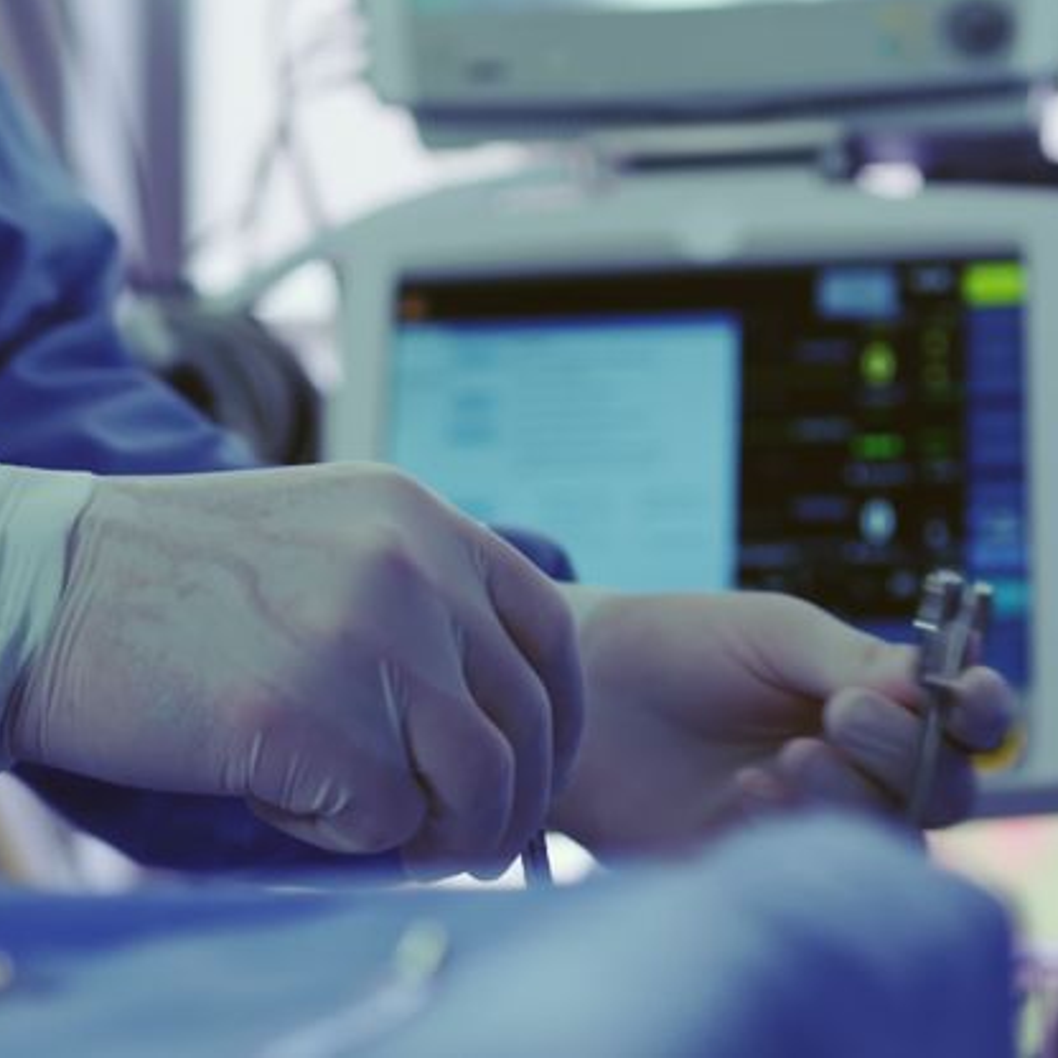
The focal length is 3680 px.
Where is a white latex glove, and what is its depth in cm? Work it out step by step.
Pixel: (311, 665)
Edge pixels: (64, 604), (581, 723)
Size in the image = sqrt((581 - 64)^2 + (723 - 604)^2) = 531 px
Real size ≈ 15.0 cm
Depth = focal length * real size / size in the image = 3680 * 15.0 / 531 = 104.0 cm
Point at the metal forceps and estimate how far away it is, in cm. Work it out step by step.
Pixel: (942, 667)
Edge pixels: (916, 825), (960, 576)
Size in the image = sqrt((960 - 916)^2 + (825 - 576)^2) = 253 px
Real size ≈ 8.2 cm
Depth = focal length * real size / size in the image = 3680 * 8.2 / 253 = 119.3 cm
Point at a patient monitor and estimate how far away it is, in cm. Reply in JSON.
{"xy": [759, 403], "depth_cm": 172.7}
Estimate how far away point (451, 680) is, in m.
1.045
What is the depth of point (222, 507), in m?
1.050
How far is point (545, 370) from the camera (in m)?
1.756
